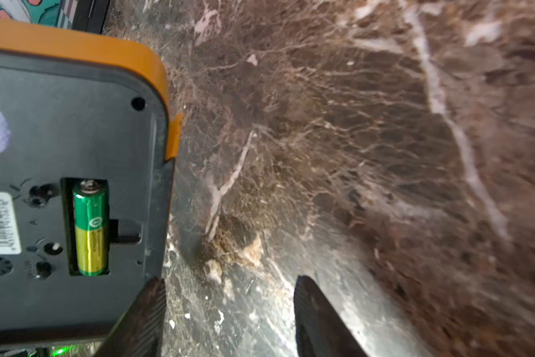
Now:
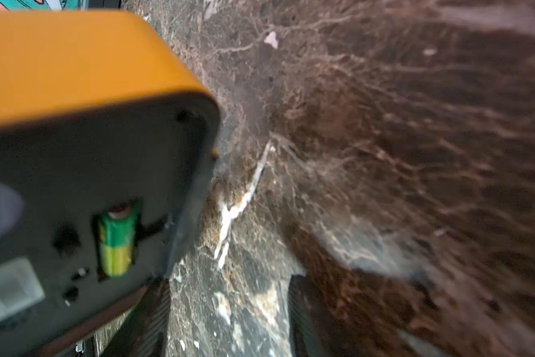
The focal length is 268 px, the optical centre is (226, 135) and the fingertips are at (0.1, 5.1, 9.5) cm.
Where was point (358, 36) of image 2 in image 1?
[311, 56]
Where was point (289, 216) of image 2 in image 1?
[269, 180]
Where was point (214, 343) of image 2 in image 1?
[205, 306]
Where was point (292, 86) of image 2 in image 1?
[268, 89]
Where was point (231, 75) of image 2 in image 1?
[219, 86]
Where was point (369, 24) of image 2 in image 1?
[317, 48]
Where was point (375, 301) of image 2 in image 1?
[328, 219]
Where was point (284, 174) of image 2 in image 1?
[264, 151]
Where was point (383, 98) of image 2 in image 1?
[327, 91]
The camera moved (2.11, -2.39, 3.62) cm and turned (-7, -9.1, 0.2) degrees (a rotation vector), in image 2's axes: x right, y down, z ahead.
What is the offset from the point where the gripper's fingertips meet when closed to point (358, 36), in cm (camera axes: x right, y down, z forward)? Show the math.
Match in image 1: (311, 56)
Lens distortion: small, but non-square pixels can throw off triangulation
Estimated depth: about 8.3 cm
Right of the camera: about 4.1 cm
Down from the camera: about -2.8 cm
Offset = (right, down, depth) - fingertips = (4.1, -2.8, 8.3) - (0.1, 5.1, 9.5) = (4.0, -7.9, -1.2) cm
Is that point where the fingertips would close? no
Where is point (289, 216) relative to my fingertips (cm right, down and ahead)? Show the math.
Match in image 1: (269, 180)
Lens distortion: small
With the camera's turn undone = (269, 180) rotated by (7, 9.1, -0.2) degrees = (313, 148)
Parallax in y = 148 - 216 = -68 px
Pixels from centre = 148 - 135 = 13 px
Depth = (focal length * move down - pixels from centre * move ahead) / parallax = (268 * (-2.39) - 13 * 3.62) / (-68) = (-640.52 - 47.06) / (-68) = -687.58 / (-68) = 10.1 cm
Right of the camera: about 2.4 cm
Down from the camera: about 2.8 cm
Offset = (right, down, depth) - fingertips = (2.4, 2.8, 10.1) - (0.1, 5.1, 9.5) = (2.3, -2.3, 0.6) cm
Is that point where the fingertips would close? no
